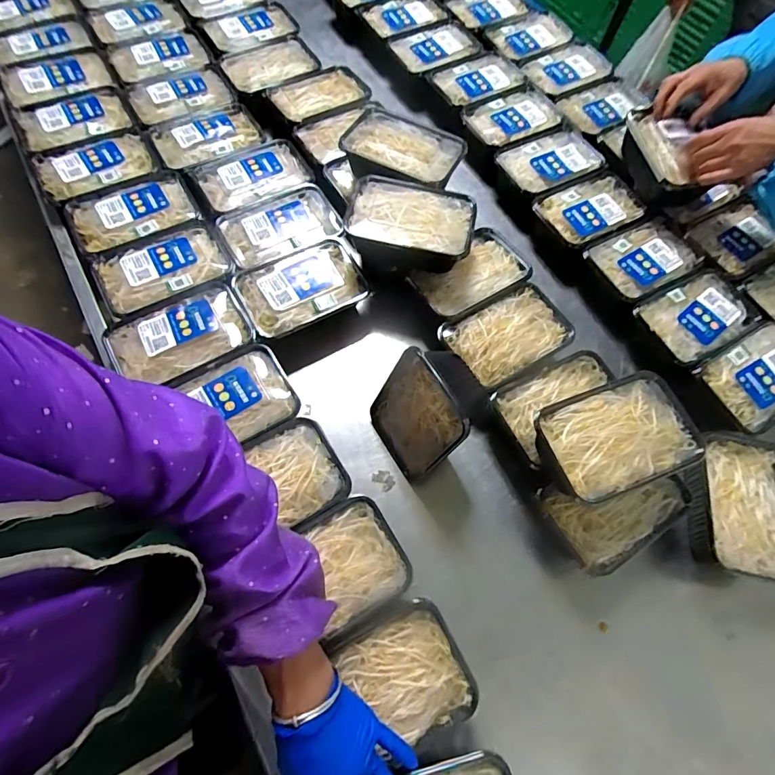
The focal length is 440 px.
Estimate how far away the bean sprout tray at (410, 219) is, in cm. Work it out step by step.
Opposite edges: (345, 223), (475, 223)
True size ≈ 19.3 cm
Apparent size = 475 - 345 = 130 px
Distance from the camera = focal length · true size / apparent size = 440 · 19.3 / 130 = 65.3 cm
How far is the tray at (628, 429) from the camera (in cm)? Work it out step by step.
Opposite edges: (542, 467), (684, 411)
True size ≈ 18.7 cm
Apparent size = √((684 - 542)² + (467 - 411)²) = 153 px
Distance from the camera = focal length · true size / apparent size = 440 · 18.7 / 153 = 53.8 cm
